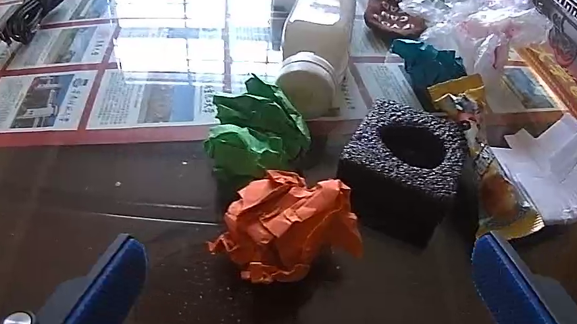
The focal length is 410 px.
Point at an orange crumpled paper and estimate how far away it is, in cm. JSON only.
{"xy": [287, 223], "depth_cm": 16.5}
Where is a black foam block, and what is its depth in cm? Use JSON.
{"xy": [403, 168], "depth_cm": 21.3}
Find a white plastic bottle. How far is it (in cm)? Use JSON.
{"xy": [318, 43], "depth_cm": 27.0}
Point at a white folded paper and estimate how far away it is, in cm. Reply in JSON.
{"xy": [560, 171], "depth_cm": 23.9}
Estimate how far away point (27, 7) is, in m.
0.311
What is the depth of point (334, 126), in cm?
27.7
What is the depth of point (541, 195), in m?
0.222
